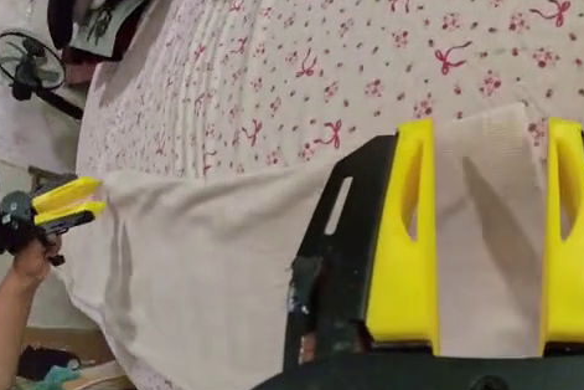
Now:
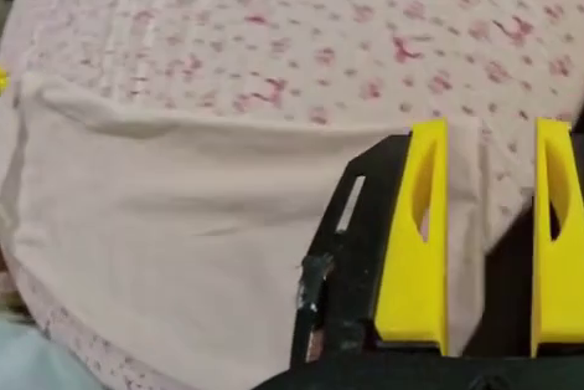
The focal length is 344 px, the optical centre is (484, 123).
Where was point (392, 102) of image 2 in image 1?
[446, 113]
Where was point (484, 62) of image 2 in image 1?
[529, 51]
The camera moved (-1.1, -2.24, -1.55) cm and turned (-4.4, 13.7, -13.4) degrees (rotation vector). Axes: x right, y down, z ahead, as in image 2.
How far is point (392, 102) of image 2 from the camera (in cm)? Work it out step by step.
In image 1: (446, 113)
Lens distortion: small
With the camera's turn undone = (446, 113) rotated by (4.4, -13.7, 13.4) degrees = (366, 66)
Disparity in y = 66 - 102 = -36 px
Pixels from centre = 66 - 123 = -57 px
Depth = (focal length * move down - pixels from centre * move ahead) / disparity = (344 * (-2.24) - (-57) * (-1.55)) / (-36) = (-770.56 - 88.35) / (-36) = -858.91 / (-36) = 23.9 cm
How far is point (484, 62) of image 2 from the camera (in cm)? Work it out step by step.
In image 1: (529, 51)
Lens distortion: small
With the camera's turn undone = (529, 51) rotated by (4.4, -13.7, 13.4) degrees = (466, 27)
Disparity in y = 27 - 62 = -35 px
Pixels from centre = 27 - 123 = -96 px
Depth = (focal length * move down - pixels from centre * move ahead) / disparity = (344 * (-2.24) - (-96) * (-1.55)) / (-35) = (-770.56 - 148.8) / (-35) = -919.36 / (-35) = 26.3 cm
